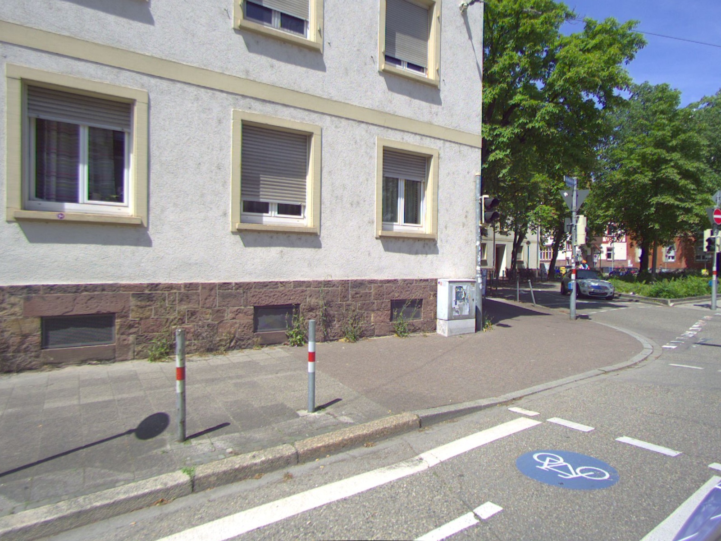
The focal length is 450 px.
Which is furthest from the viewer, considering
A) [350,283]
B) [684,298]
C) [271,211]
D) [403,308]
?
[684,298]

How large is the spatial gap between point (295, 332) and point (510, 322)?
5.90 m

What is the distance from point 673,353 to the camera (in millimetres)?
8236

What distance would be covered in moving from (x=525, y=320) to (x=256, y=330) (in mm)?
7651

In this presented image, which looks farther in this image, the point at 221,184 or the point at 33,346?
the point at 221,184

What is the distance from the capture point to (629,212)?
2645 centimetres

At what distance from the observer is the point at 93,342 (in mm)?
5952

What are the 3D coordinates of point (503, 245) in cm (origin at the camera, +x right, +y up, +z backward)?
(1525, 259, -4735)

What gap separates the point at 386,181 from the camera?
9.06 metres

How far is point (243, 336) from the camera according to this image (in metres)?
6.97

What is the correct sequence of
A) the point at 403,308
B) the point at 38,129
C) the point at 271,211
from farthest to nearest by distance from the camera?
the point at 403,308 → the point at 271,211 → the point at 38,129

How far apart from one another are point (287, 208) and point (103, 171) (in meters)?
2.82

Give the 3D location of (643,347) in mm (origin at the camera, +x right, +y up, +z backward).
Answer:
(5718, -1497, -8939)

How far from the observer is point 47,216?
563 centimetres

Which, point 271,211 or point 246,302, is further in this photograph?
point 271,211

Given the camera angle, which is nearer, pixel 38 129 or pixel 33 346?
pixel 33 346

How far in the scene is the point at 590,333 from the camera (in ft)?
34.2

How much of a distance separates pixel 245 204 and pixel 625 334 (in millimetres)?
9101

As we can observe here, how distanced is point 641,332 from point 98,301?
455 inches

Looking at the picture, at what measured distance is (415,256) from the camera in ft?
29.1

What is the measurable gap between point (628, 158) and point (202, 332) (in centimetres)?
2802

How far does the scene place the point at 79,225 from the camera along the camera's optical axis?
587 cm

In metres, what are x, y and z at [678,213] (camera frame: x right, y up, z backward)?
(18.01, 3.07, -24.91)
